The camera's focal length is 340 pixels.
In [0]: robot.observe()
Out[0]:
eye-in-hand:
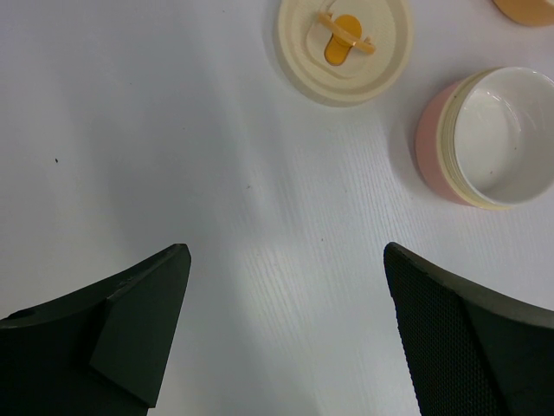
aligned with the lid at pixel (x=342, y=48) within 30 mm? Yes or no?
no
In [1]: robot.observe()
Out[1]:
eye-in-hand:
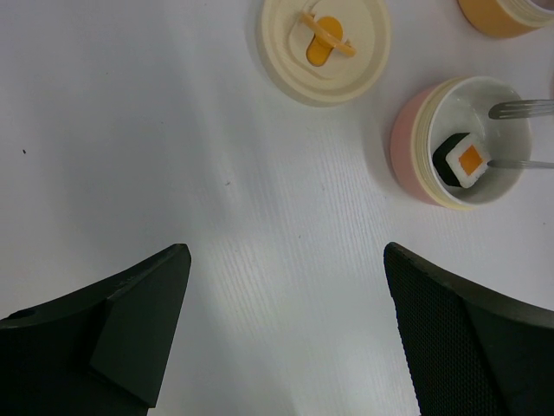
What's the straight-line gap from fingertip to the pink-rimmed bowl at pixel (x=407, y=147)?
approximately 187 mm
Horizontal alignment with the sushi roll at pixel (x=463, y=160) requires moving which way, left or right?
right
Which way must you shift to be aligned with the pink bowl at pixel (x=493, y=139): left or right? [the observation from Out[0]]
right
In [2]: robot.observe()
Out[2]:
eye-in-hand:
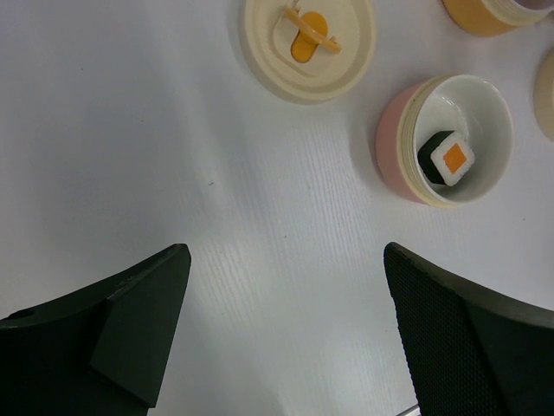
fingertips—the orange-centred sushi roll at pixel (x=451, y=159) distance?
approximately 227 mm
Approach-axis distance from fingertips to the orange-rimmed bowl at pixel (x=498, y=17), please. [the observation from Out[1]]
approximately 245 mm
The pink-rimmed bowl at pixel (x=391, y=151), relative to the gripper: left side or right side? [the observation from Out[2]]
right
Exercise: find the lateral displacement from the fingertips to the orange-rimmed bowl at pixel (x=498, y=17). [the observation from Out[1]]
right by 191 mm
